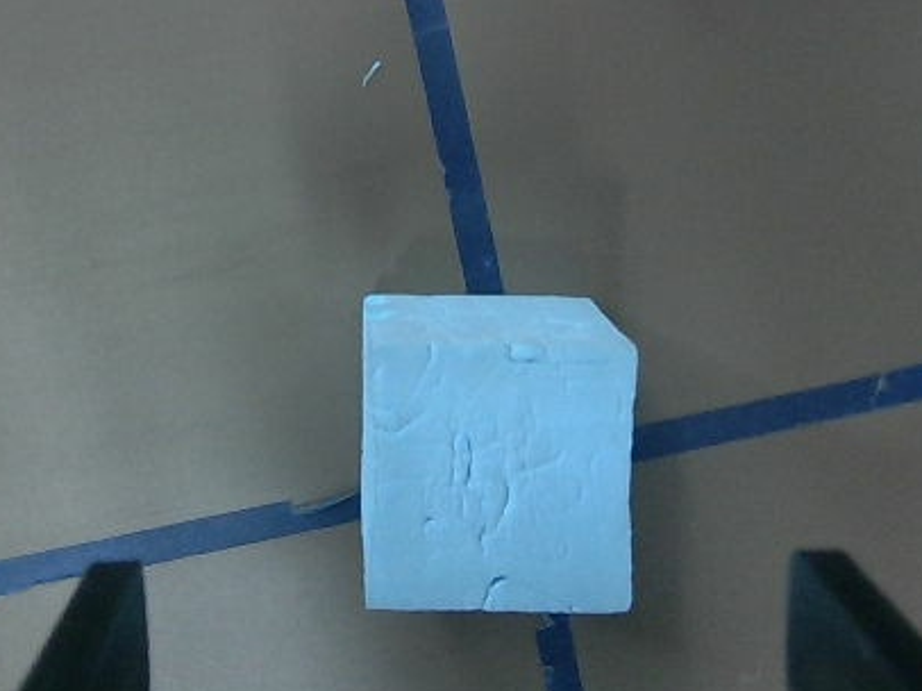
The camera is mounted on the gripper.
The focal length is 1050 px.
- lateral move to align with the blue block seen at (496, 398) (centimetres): 1.3 right
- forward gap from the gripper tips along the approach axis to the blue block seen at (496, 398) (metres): 0.066
